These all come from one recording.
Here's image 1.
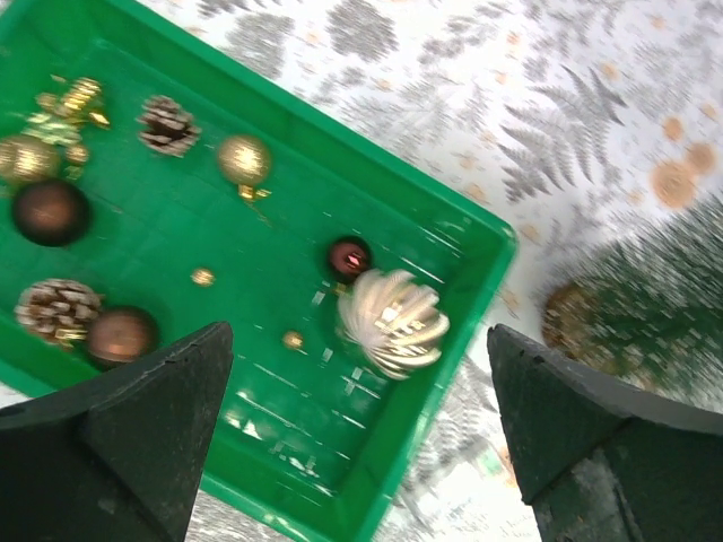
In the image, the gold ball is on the left.
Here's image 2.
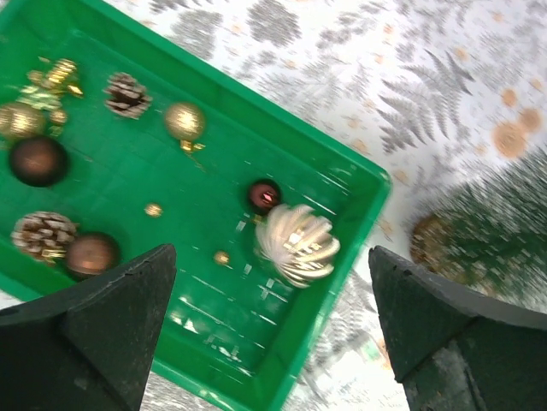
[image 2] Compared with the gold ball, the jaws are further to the right in the image.
